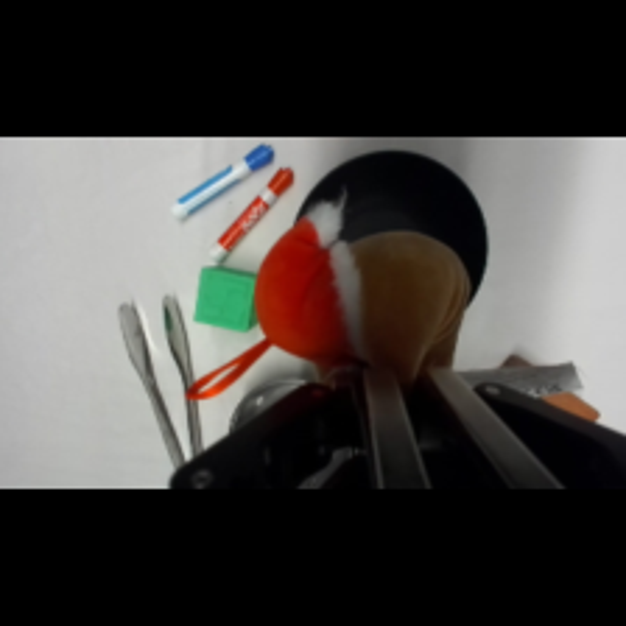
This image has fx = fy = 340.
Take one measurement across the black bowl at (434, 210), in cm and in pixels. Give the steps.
Physical span ≈ 15.7 cm
Edges: (328, 173), (488, 245)
Span in pixels = √((488 − 328)² + (245 − 173)²) = 175 px
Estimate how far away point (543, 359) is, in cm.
37.1
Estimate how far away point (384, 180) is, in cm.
33.1
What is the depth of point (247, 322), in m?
0.34
